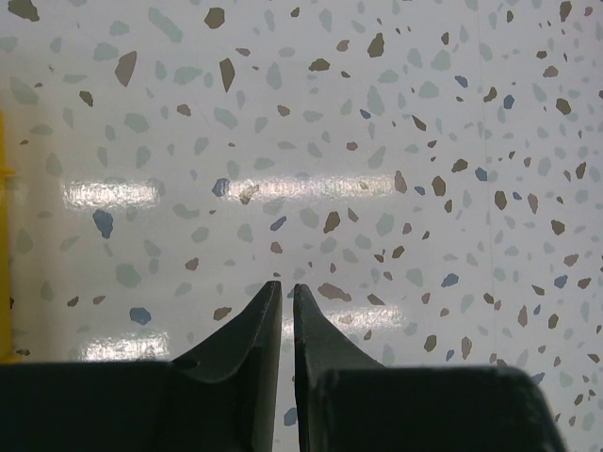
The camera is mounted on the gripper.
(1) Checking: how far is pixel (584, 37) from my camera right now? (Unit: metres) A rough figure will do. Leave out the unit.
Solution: 0.39
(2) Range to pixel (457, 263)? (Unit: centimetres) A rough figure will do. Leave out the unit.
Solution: 34
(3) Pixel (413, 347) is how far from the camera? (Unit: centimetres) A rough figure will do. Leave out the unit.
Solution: 33
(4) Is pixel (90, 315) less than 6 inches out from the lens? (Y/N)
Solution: N
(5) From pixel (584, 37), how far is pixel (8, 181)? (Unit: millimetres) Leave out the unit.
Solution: 550
